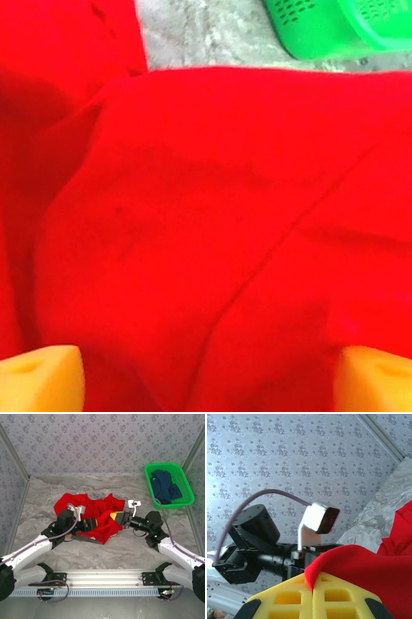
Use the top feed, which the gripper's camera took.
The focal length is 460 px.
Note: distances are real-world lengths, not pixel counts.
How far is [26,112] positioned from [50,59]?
0.092ft

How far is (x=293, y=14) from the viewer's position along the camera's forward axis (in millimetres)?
477

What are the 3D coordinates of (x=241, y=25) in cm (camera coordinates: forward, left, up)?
(46.4, -3.6, 18.3)

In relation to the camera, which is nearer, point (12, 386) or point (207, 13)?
point (12, 386)

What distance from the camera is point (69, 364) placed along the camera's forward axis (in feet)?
0.287

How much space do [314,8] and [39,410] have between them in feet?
1.528

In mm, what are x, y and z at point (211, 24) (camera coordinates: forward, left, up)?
(430, -5, 170)

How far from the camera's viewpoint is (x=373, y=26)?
632 millimetres

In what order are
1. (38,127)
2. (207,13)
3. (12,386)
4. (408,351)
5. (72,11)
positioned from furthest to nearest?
1. (207,13)
2. (72,11)
3. (38,127)
4. (408,351)
5. (12,386)

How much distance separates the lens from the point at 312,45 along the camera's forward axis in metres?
0.489

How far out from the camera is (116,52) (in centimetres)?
30.1

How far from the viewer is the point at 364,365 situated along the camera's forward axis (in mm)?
81

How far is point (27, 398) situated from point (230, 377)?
0.054m

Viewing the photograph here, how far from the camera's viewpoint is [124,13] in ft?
1.067

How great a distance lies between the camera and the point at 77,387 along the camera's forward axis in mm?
94

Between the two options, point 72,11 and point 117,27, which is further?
point 117,27

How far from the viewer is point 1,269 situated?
7.25 inches

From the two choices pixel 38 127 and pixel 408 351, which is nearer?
pixel 408 351

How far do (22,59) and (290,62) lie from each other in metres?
0.365

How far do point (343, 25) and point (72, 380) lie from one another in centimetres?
44.1

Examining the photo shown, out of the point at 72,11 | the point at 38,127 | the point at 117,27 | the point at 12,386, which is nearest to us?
the point at 12,386

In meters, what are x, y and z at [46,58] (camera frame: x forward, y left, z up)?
(0.215, 0.075, 0.069)

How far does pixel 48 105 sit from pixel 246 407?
0.556 ft
